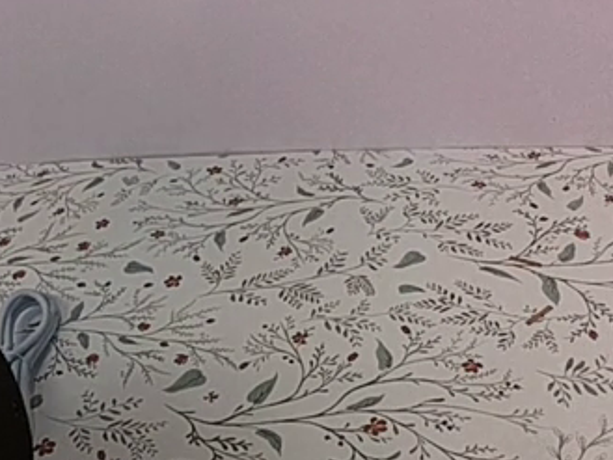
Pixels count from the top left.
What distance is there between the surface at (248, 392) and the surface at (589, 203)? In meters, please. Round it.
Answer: 0.39 meters
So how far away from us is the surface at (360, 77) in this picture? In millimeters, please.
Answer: 681 millimeters
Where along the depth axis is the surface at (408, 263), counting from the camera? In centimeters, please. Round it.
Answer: 57 centimeters
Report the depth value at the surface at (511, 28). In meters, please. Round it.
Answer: 0.63 meters
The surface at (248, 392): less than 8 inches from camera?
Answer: No
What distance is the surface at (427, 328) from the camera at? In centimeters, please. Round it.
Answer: 50 centimeters
